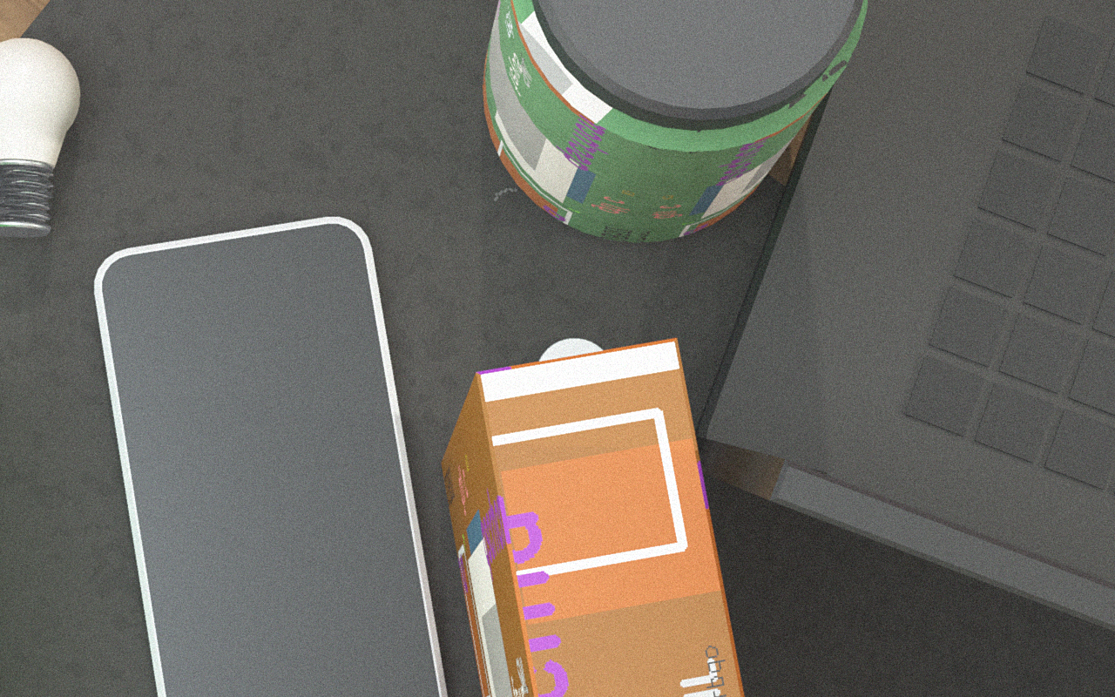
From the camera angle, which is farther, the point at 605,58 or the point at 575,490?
the point at 605,58

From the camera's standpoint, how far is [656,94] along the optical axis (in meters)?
0.648

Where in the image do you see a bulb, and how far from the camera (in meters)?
(31, 131), 0.756 meters

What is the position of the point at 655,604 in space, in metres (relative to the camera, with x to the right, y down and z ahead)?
(0.019, 0.050, 0.595)

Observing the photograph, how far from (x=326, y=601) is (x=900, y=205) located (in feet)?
0.582

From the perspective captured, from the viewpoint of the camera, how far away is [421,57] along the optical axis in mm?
790

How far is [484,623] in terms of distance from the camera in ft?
2.322

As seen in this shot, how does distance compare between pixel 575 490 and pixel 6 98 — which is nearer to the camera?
pixel 575 490

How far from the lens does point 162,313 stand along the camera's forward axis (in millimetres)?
767

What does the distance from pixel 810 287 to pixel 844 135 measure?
0.040 metres

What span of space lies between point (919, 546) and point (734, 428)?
0.220 meters

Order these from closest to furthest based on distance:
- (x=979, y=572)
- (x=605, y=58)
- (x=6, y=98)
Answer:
(x=979, y=572) < (x=605, y=58) < (x=6, y=98)

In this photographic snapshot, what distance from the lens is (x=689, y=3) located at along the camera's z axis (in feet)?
2.136

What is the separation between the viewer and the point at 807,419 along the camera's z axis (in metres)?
0.772

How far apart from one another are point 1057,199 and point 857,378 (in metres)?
0.070

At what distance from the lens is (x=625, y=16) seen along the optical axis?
0.649 m

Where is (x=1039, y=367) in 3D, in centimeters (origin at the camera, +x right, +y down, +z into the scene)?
(12.3, 0.5, 77.8)

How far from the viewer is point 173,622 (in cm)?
75.7
